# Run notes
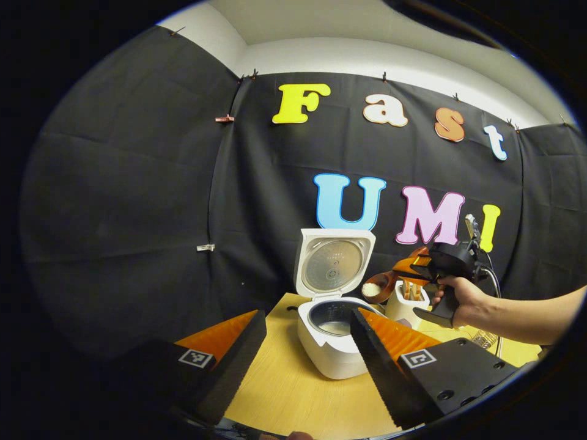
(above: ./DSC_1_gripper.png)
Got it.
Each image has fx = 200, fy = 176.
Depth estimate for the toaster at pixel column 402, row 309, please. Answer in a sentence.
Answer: The toaster at pixel column 402, row 309 sits about 20.7 inches away.
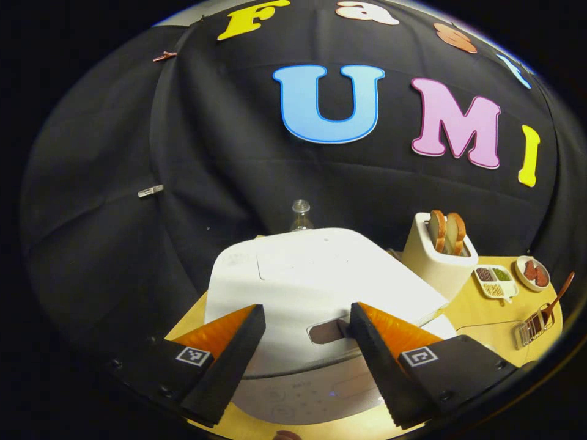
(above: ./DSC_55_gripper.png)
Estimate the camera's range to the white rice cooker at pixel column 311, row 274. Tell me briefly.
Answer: Roughly 8.7 inches.
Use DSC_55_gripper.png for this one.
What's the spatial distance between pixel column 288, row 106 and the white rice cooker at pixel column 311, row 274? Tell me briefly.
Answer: Looks like 20.3 inches.
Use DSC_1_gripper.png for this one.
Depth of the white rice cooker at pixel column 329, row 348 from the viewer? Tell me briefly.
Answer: Close to 12.1 inches.
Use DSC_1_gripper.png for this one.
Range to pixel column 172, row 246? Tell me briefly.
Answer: Maybe 26.9 inches.
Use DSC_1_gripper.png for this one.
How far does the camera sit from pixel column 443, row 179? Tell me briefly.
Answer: Somewhere near 28.8 inches.
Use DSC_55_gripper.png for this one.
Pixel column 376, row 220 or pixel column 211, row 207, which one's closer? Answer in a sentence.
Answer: I'd say pixel column 376, row 220.
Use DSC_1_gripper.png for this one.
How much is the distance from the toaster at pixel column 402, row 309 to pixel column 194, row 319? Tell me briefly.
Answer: approx 35.7 inches
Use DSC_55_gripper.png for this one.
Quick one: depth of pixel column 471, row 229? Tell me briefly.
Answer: Roughly 19.3 inches from the viewpoint.
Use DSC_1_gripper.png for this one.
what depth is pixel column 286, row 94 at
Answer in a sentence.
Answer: The depth is 33.7 inches.
